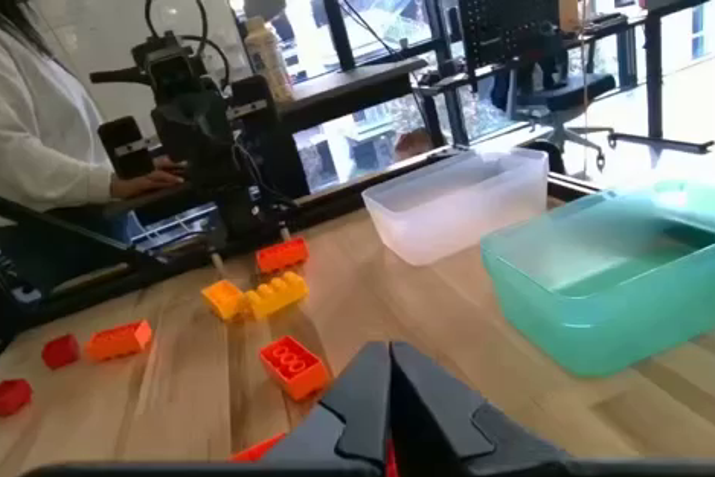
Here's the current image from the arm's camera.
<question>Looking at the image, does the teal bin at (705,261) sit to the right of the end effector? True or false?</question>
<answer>true</answer>
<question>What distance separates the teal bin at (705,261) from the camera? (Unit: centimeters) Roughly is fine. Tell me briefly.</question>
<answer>The range from the camera to the teal bin at (705,261) is 29 cm.</answer>
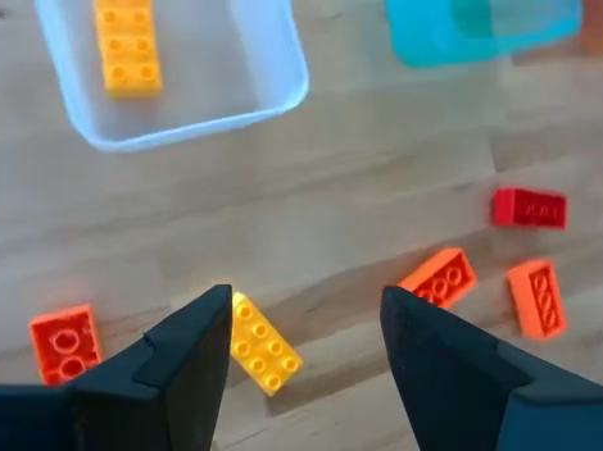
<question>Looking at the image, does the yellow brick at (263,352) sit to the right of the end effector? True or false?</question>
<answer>false</answer>
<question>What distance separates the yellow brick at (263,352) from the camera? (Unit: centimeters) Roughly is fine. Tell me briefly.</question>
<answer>The range from the camera to the yellow brick at (263,352) is 27 cm.</answer>
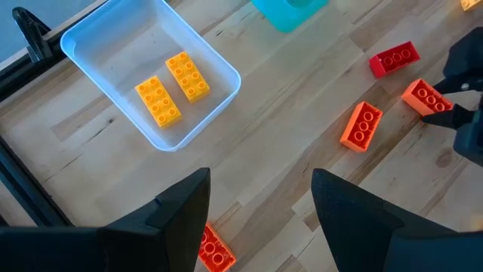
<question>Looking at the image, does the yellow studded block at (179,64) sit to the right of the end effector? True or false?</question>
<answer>false</answer>
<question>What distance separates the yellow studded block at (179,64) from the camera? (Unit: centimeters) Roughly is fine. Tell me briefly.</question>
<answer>The range from the camera to the yellow studded block at (179,64) is 33 cm.</answer>
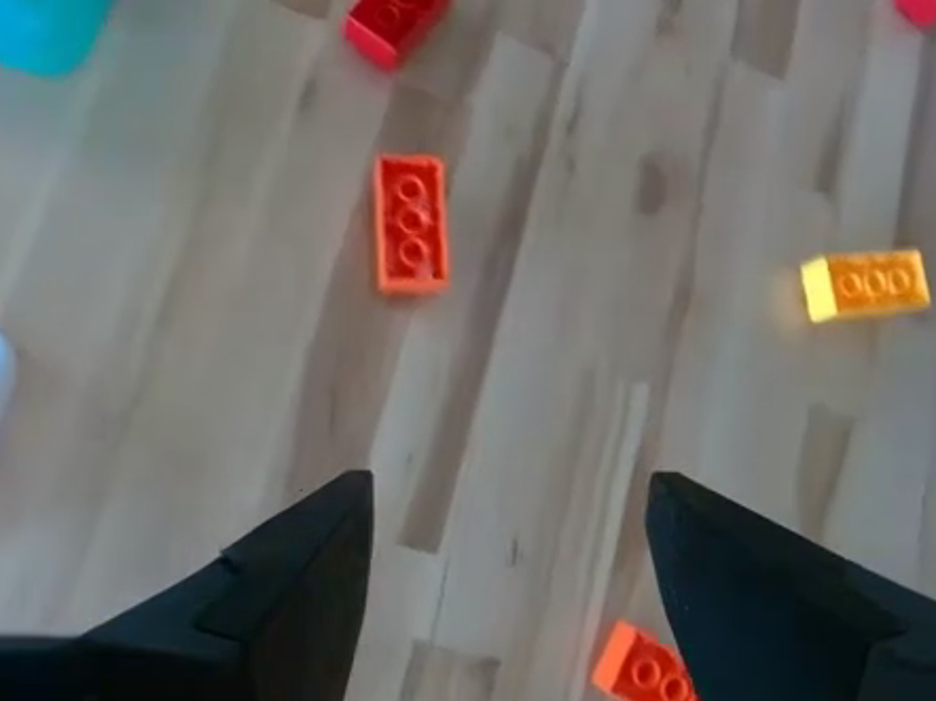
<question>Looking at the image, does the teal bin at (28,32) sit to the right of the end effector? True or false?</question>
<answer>false</answer>
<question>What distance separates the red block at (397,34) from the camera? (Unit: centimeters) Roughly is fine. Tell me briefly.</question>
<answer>The range from the camera to the red block at (397,34) is 35 cm.</answer>
